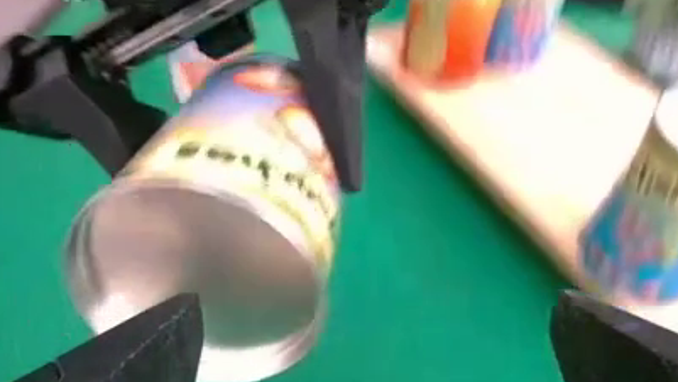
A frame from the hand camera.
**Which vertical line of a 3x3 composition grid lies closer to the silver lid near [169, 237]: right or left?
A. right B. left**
B

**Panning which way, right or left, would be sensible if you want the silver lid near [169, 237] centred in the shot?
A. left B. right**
A

